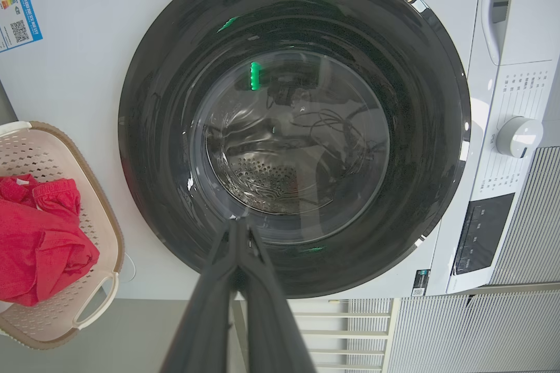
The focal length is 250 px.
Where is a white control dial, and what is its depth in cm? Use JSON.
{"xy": [518, 136], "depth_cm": 29.8}
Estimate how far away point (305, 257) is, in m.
0.397
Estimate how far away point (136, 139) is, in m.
0.335
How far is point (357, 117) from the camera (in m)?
0.325
